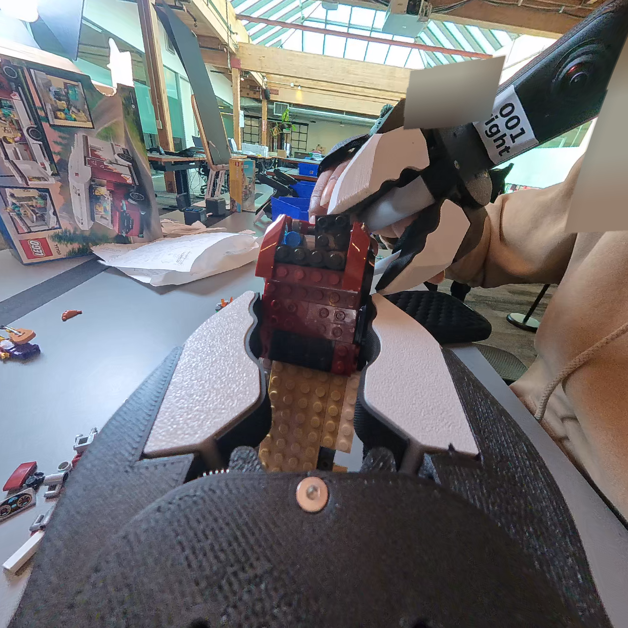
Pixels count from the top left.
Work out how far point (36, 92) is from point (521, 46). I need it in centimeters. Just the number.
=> 742.7
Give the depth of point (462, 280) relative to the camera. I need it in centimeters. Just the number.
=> 41.3
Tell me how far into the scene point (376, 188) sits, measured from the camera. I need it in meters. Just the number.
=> 0.126
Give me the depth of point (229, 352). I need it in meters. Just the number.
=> 0.089
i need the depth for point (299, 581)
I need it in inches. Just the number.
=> 1.6
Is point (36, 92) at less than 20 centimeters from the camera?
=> no
